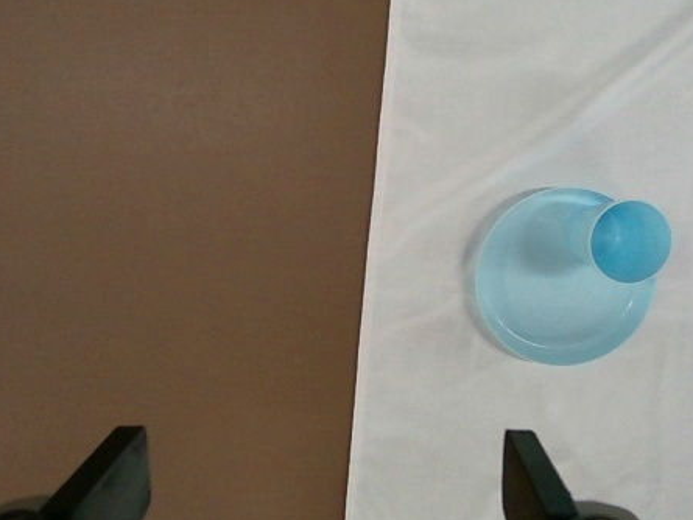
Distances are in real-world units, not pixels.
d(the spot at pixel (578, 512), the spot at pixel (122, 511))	9.8 cm.
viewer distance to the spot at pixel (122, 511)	13.9 cm.
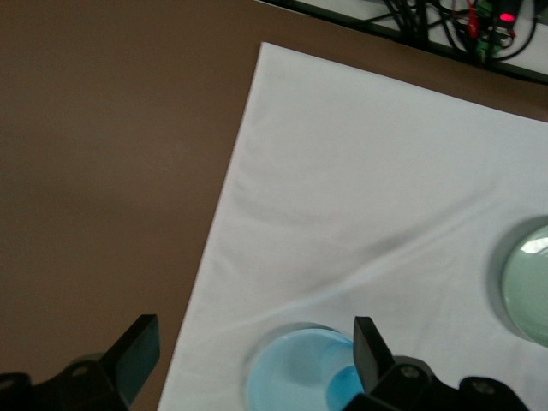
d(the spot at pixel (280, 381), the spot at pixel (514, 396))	42.5 cm.
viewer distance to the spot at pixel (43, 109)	45.2 cm.
